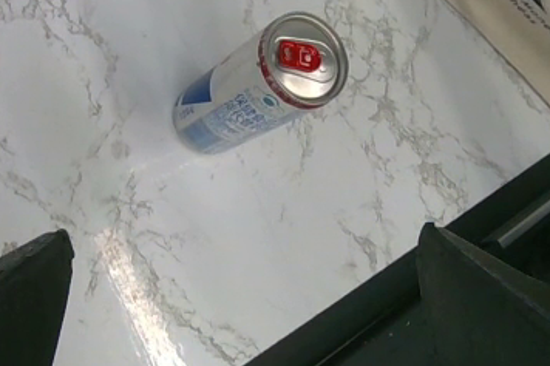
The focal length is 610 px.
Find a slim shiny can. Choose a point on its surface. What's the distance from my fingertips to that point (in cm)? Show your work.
Where the fingertips would meet: at (241, 243), depth ≈ 14.9 cm
Slim shiny can: at (289, 71), depth ≈ 31.1 cm
Forward = object depth - fingertip depth = 31.1 - 14.9 = 16.2 cm
Right of the fingertips ≈ 2.3 cm
Down from the fingertips ≈ -6.8 cm
Distance = √(forward² + right² + down²) = √(16.2² + 2.3² + (-6.8)²) = 17.7 cm
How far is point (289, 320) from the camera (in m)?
0.436
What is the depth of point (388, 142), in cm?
50.9
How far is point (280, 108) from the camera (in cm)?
32.0
